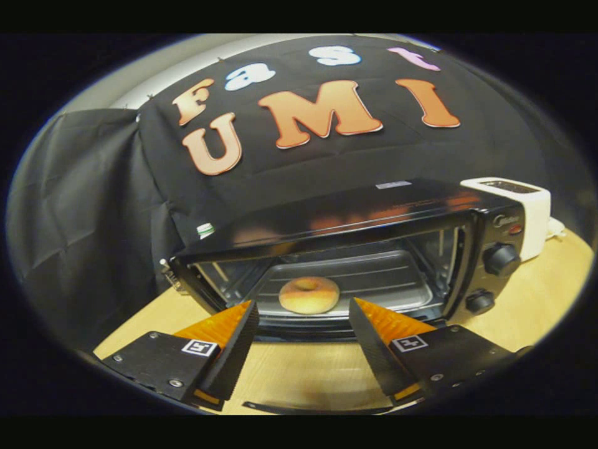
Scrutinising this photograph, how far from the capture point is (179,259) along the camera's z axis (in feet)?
0.696

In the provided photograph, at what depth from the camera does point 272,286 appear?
309mm

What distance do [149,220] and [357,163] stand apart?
1.143 m

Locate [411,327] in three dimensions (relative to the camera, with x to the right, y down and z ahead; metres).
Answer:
(0.062, 0.064, 0.086)

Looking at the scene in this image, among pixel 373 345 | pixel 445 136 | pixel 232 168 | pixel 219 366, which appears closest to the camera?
pixel 219 366

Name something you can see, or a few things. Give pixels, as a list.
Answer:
- bagel-like ring (309, 295)

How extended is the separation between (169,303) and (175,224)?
30.36 inches

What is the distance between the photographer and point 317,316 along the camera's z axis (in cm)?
22.4

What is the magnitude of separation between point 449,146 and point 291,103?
624mm

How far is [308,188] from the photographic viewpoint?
78.5 cm

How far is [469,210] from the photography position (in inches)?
4.51

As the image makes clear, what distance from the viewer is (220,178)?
2.854ft

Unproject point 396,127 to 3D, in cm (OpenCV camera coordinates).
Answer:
(34.6, -40.4, 59.4)

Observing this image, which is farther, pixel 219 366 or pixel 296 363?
pixel 296 363

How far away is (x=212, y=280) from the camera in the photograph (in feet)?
0.820

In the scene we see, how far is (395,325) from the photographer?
90 mm

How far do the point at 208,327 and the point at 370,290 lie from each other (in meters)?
0.202

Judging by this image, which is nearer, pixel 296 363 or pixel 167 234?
pixel 296 363
